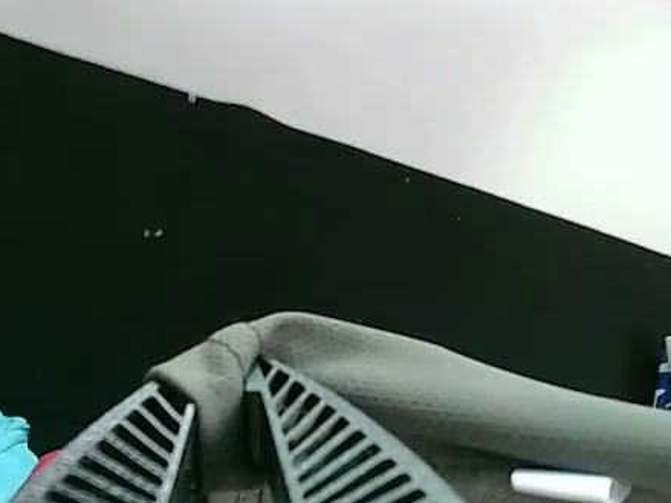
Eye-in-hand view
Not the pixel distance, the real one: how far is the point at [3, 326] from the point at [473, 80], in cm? Looks like 41.0 cm.
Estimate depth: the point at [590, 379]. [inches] The point at [590, 379] sits about 19.7 in away.
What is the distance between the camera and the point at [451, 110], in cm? 59.7 cm or so.
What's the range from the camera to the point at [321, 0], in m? Roughly 0.565 m from the viewpoint.
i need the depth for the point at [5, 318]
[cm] Somewhere near 45.4 cm.
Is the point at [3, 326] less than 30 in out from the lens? yep
